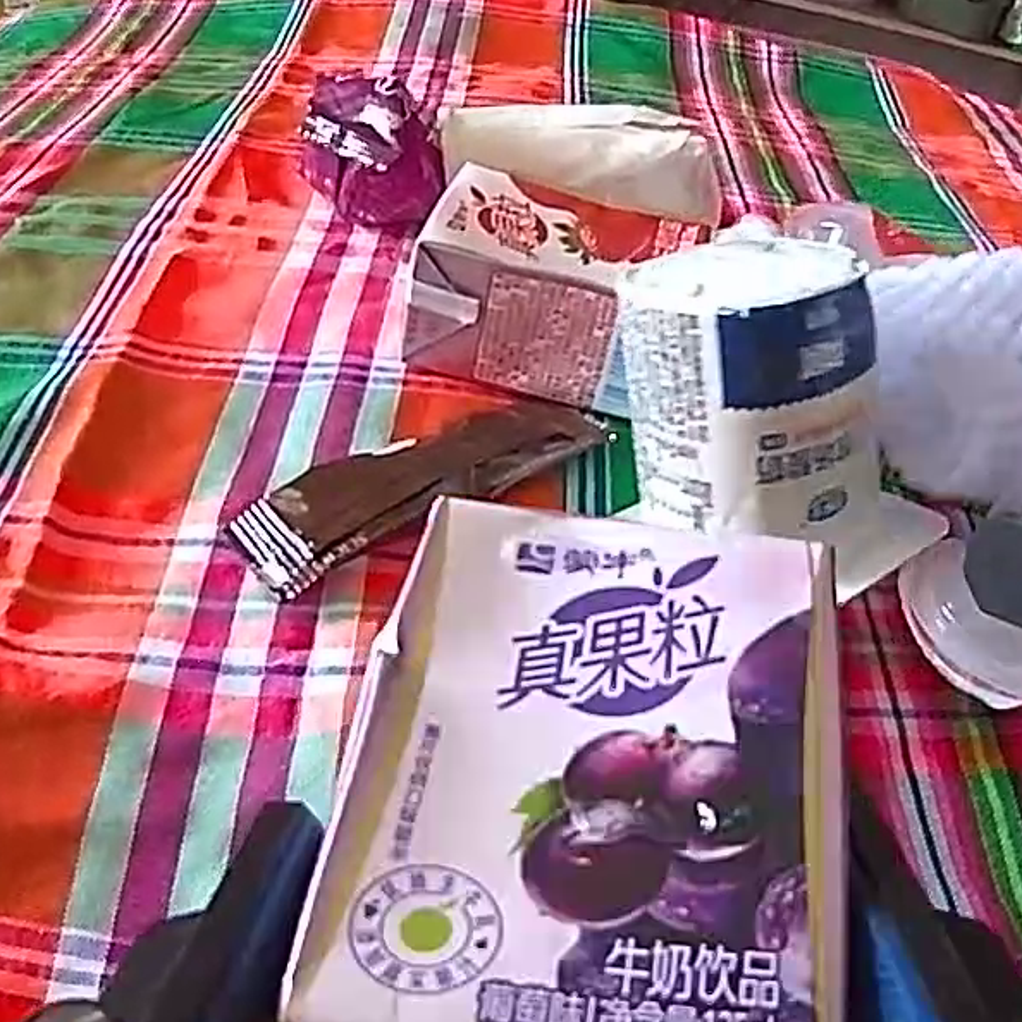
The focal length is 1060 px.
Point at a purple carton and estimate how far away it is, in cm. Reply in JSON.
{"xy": [572, 928], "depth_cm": 9.3}
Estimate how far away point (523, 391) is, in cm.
26.5
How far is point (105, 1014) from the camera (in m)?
0.07
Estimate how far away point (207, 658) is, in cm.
19.2
